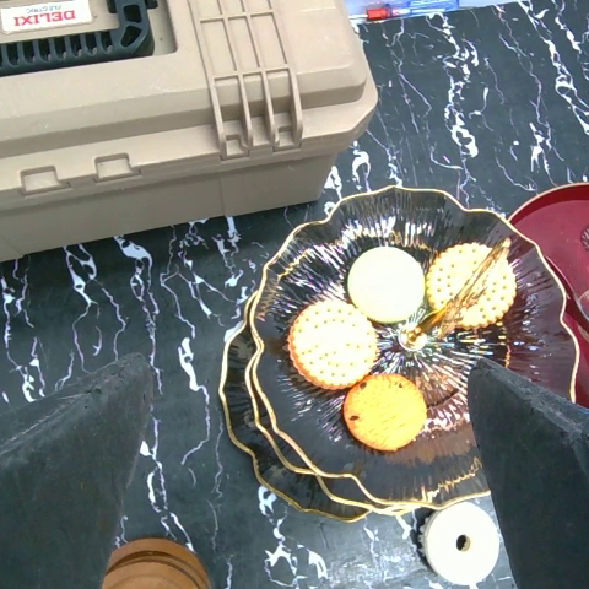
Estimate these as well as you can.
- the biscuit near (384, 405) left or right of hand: Right
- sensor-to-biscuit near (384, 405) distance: 10.9 inches
